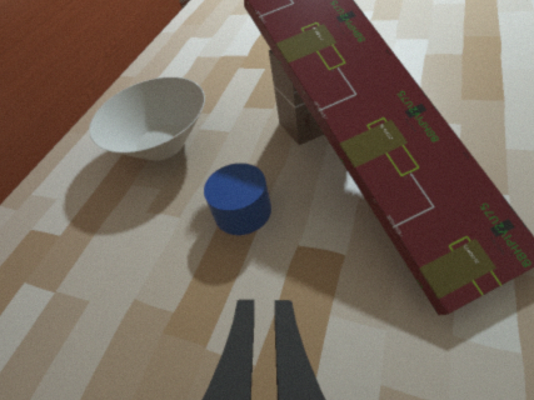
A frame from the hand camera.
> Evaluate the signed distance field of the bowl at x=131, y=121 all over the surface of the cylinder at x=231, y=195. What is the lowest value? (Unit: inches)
1.8 inches
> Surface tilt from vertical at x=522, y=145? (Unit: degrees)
90°
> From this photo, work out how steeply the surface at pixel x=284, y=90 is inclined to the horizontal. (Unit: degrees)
90°
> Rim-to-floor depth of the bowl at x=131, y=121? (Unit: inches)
1.3 inches
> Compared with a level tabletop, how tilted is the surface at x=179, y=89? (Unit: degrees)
52°
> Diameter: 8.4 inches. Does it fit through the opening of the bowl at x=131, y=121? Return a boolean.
false
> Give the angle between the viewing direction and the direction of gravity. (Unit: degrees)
41°
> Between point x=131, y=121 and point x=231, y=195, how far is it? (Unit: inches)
6.1 inches
